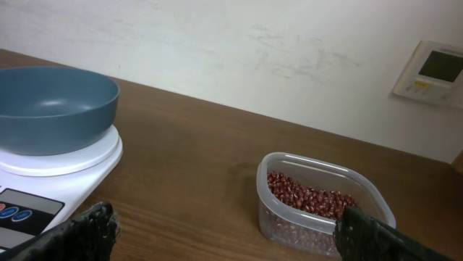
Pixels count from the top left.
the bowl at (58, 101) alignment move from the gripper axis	27.2 centimeters left / 4.1 centimeters down.
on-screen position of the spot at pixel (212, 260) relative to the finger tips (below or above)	Below.
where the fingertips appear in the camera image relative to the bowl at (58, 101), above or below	Below.
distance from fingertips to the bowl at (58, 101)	39.3 centimeters.
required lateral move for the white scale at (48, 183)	Left.
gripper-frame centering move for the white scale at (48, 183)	20.9 centimeters left / 9.6 centimeters down.
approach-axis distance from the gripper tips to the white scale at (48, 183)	14.5 centimeters.
